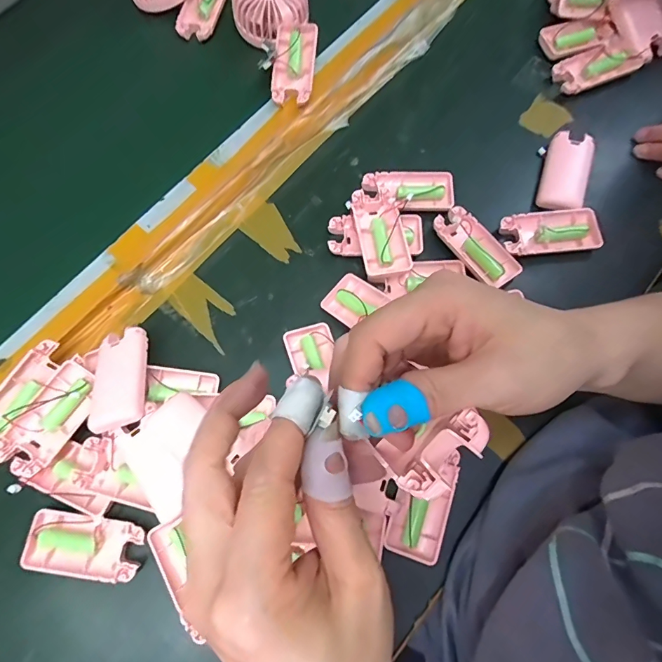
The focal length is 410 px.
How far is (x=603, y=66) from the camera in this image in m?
0.464

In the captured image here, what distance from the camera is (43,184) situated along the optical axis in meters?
0.552

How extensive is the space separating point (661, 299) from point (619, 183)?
0.233m

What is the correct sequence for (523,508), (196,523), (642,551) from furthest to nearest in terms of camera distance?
(523,508)
(642,551)
(196,523)

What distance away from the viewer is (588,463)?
1.028 feet

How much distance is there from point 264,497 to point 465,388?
0.086m

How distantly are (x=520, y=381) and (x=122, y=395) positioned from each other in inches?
11.88

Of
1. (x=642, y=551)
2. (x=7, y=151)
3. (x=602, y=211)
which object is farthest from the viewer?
(x=7, y=151)

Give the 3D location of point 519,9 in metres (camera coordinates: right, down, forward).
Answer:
(0.227, -0.387, 0.499)

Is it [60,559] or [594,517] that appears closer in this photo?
[594,517]

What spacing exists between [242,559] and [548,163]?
0.483 m

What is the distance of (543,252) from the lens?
0.414 meters

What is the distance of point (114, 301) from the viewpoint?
1.363ft

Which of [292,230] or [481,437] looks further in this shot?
[292,230]

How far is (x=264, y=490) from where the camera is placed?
0.143m

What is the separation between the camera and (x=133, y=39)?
527mm

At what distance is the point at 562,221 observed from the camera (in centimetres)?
42.2

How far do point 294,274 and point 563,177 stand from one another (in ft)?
0.983

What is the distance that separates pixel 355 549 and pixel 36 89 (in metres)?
0.663

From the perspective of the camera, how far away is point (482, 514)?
336 mm

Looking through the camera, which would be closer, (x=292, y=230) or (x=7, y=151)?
(x=292, y=230)

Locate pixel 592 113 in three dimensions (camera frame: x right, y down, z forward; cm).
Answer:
(29.2, -24.3, 46.2)

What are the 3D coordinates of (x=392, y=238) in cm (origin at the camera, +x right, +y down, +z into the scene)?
(6.0, -9.1, 40.7)
